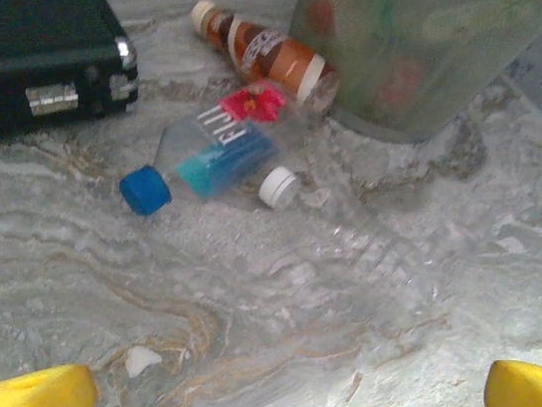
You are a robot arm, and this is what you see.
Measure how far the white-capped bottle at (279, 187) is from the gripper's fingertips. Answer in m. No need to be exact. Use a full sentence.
The gap between the jaw tips and the white-capped bottle at (279, 187) is about 0.23 metres.
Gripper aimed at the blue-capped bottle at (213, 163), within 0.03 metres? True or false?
false
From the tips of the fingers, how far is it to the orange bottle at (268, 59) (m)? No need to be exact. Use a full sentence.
Right now, the orange bottle at (268, 59) is 0.32 metres from the gripper tips.
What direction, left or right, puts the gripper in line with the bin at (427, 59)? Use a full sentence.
The lateral correction needed for the bin at (427, 59) is to the right.
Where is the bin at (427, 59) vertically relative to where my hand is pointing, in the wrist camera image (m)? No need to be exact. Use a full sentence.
Measured in the wrist cam image, the bin at (427, 59)'s vertical distance from the end effector's aim line is 0.07 metres up.
